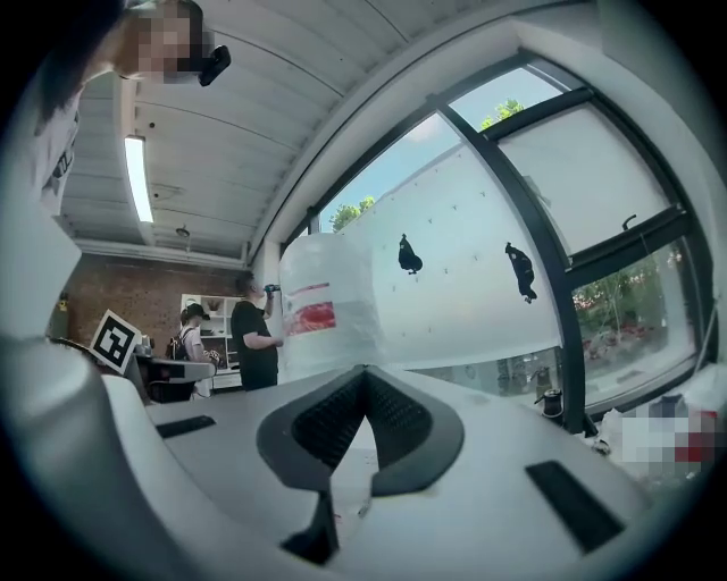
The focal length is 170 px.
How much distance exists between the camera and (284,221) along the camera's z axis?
2.222m

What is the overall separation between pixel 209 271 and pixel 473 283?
3.815 m

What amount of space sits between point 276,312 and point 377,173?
2.181 m

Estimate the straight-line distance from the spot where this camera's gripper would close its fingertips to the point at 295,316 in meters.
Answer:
0.300

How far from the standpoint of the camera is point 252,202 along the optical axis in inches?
81.22

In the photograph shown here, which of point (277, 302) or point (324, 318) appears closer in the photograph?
point (324, 318)

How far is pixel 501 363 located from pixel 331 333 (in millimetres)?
843

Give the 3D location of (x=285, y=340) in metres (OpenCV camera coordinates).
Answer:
(-0.194, 0.142, 0.381)

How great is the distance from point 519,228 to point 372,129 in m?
1.407

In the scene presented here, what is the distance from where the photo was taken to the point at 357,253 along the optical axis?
1.461 ft

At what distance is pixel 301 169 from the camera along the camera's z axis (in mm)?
1591

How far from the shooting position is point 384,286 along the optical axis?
1205 millimetres

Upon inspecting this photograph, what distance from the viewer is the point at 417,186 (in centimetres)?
108.3

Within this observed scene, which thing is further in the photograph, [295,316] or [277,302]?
[277,302]

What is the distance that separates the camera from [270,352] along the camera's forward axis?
1110 millimetres

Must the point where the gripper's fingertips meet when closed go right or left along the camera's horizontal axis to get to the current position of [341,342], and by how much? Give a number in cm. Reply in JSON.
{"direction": "left", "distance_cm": 4.2}

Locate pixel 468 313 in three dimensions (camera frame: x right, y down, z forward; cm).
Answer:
(52.7, 16.1, 79.7)

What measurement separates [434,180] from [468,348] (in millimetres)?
1039

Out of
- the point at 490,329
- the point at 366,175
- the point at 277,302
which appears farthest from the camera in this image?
the point at 277,302

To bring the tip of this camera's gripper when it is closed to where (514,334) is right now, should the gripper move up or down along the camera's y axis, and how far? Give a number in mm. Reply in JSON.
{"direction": "down", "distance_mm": 186}

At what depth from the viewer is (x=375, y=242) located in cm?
130.9

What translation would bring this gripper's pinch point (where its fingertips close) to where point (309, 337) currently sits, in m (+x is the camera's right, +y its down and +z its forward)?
(-0.110, 0.062, 0.233)

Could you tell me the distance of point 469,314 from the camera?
0.793m

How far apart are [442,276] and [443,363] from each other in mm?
492

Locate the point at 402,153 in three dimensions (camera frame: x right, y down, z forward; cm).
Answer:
(30.3, -106.1, 120.3)

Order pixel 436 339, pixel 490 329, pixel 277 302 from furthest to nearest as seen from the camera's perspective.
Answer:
1. pixel 277 302
2. pixel 436 339
3. pixel 490 329
